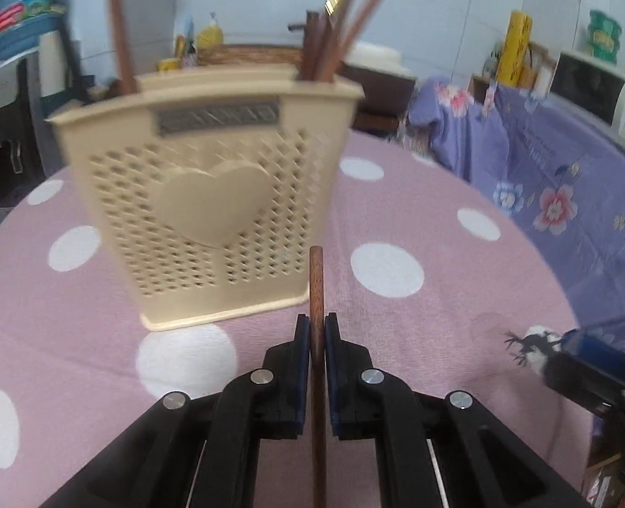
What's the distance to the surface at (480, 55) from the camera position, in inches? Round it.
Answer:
It's about 34 in away.
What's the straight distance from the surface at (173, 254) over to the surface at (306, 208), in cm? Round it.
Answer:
Best guess: 8 cm.
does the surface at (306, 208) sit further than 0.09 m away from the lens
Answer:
yep
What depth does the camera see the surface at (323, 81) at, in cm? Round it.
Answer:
About 14 cm from the camera.
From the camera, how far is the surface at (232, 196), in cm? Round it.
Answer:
About 13 cm.
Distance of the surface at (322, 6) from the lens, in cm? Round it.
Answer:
Approximately 76 cm.
